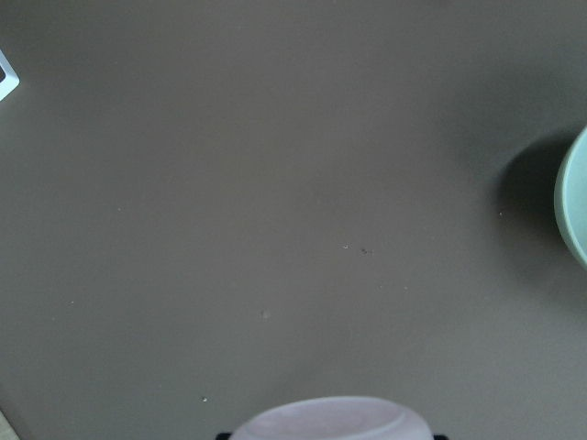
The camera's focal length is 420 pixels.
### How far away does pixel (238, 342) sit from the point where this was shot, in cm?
~33.8 centimeters.

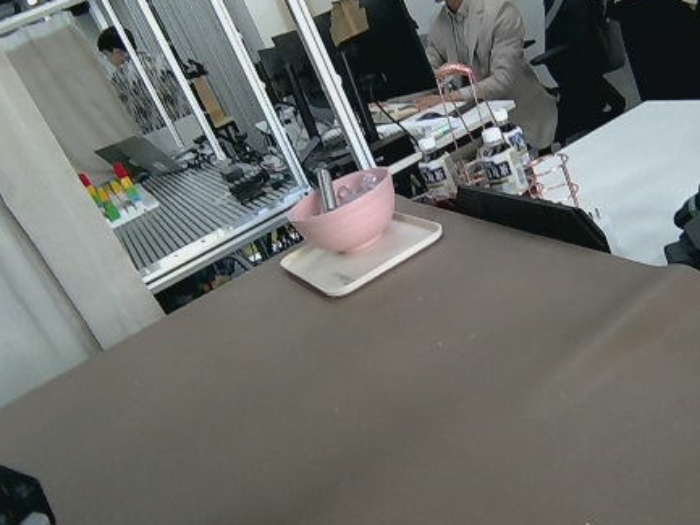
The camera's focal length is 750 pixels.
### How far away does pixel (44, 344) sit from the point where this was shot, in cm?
~193.4 centimeters.

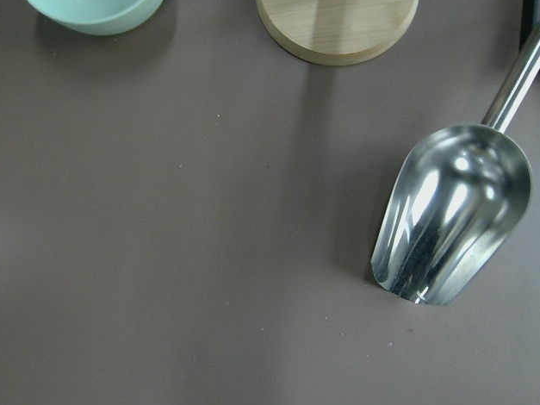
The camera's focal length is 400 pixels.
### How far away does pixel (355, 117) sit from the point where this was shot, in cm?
~35.7 centimeters.

